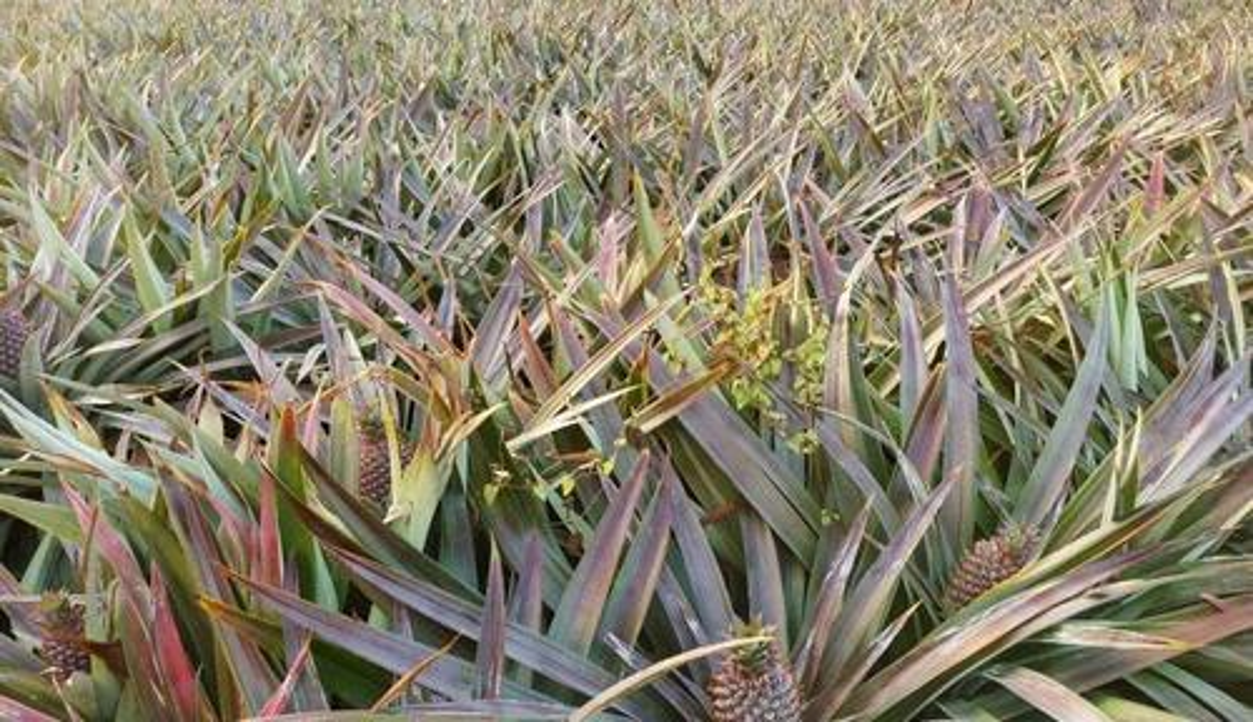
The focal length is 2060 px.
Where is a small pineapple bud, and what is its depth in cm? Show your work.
Pixel: (377, 462)
Edge pixels: (377, 417), (377, 505)
Size in pixels = 505 - 417 = 88 px
Physical size ~ 13.0 cm
Depth = focal length * physical size / size in pixels = 2060 * 13.0 / 88 = 304.3 cm
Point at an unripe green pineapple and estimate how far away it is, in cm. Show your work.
Pixel: (991, 565)
Edge pixels: (946, 600), (1031, 530)
Size in pixels = sqrt((1031 - 946)**2 + (600 - 530)**2) = 110 px
Physical size ~ 15.1 cm
Depth = focal length * physical size / size in pixels = 2060 * 15.1 / 110 = 282.8 cm
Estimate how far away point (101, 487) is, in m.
3.003
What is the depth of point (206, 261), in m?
3.865
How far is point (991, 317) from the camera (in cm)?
364.0
